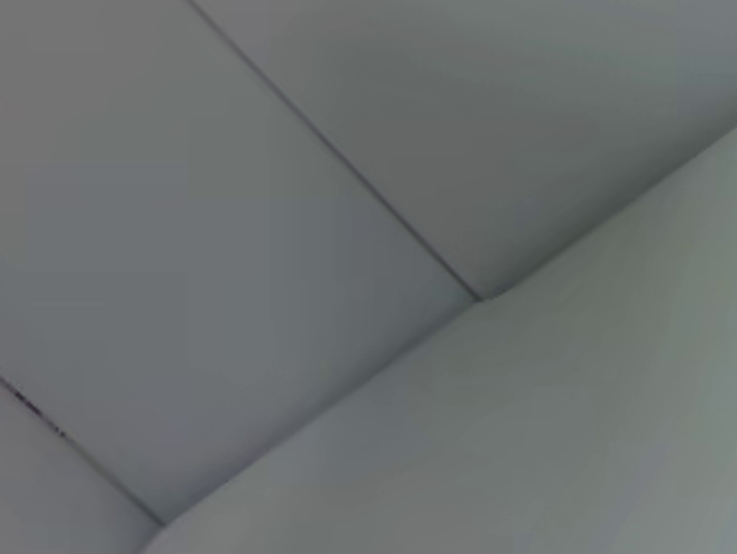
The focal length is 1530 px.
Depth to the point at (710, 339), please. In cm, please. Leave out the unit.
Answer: 74.4
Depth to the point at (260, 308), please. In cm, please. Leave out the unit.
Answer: 116.4
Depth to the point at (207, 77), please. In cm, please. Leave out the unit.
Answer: 107.2
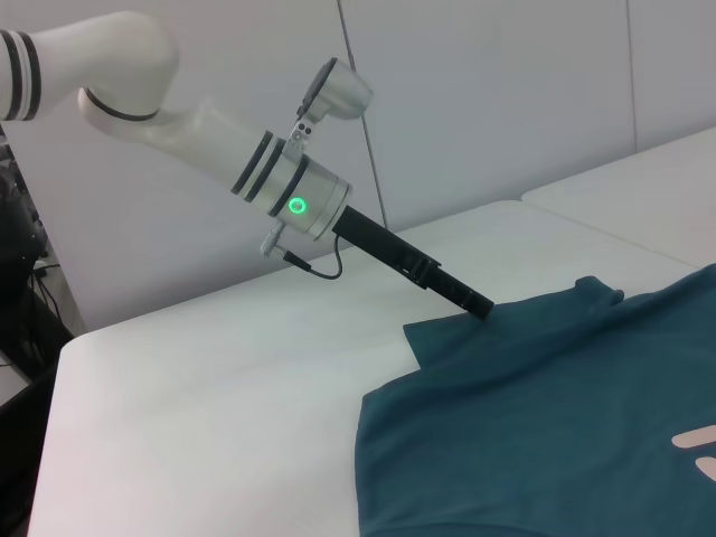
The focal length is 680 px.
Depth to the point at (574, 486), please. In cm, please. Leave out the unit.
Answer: 39.7
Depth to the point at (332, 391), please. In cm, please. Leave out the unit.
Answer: 55.6
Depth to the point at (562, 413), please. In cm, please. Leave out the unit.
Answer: 46.1
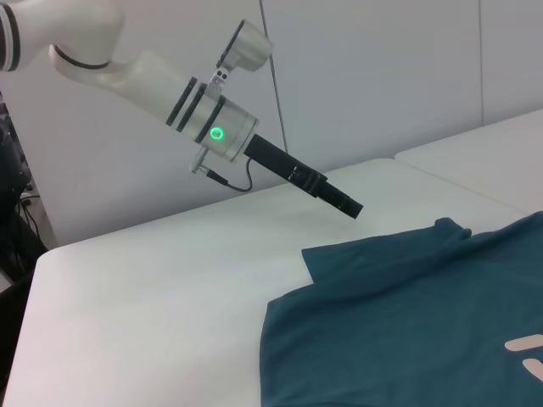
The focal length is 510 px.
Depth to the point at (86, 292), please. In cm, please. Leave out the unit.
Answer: 62.4
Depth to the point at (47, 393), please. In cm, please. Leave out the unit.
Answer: 45.6
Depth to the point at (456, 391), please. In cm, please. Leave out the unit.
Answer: 37.2
